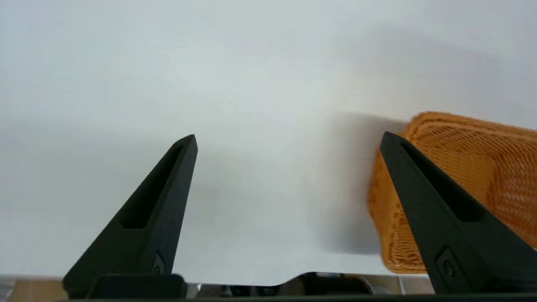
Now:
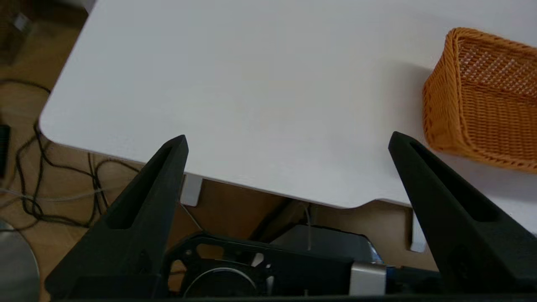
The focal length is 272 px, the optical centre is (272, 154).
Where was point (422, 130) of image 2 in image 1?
[365, 198]
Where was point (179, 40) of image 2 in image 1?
[65, 121]
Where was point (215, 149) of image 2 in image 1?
hidden
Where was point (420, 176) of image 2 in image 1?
on the gripper
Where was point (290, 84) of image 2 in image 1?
[217, 164]
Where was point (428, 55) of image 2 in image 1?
[394, 101]
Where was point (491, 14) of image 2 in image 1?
[487, 30]
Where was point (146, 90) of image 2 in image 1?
[31, 197]
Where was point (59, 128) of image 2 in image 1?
out of view
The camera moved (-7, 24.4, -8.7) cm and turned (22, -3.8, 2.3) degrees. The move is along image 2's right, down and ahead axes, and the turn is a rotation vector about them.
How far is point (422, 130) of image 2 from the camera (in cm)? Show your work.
Same point in image 1: (365, 198)
Lens distortion: small
With the camera's turn undone = (365, 198) rotated by (-22, 3.8, -2.3) degrees = (406, 317)
Parallax in y = 317 - 130 = 187 px
Pixels from centre = 317 - 154 = 163 px
Depth = (focal length * move down - pixels from centre * move ahead) / parallax = (272 * 24.4 - 163 * (-8.7)) / 187 = (6636.8 - (-1418.1)) / 187 = 8054.9 / 187 = 43.1 cm
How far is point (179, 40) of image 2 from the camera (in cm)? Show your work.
Same point in image 1: (65, 121)
Lens distortion: small
With the camera's turn undone = (65, 121) rotated by (-22, 3.8, -2.3) degrees = (87, 234)
Parallax in y = 234 - 40 = 194 px
Pixels from centre = 234 - 154 = 80 px
Depth = (focal length * move down - pixels from centre * move ahead) / parallax = (272 * 24.4 - 80 * (-8.7)) / 194 = (6636.8 - (-696)) / 194 = 7332.8 / 194 = 37.8 cm
